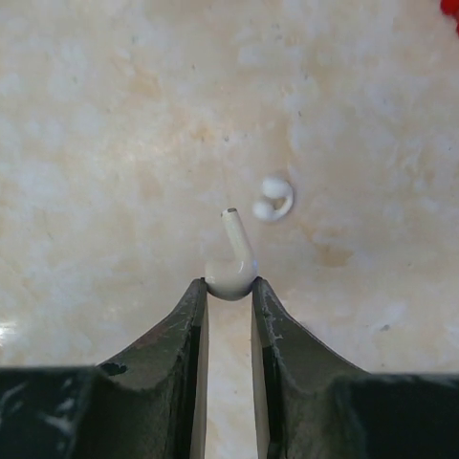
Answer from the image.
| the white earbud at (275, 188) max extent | 2.7 centimetres |
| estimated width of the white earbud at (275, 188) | 1.9 centimetres |
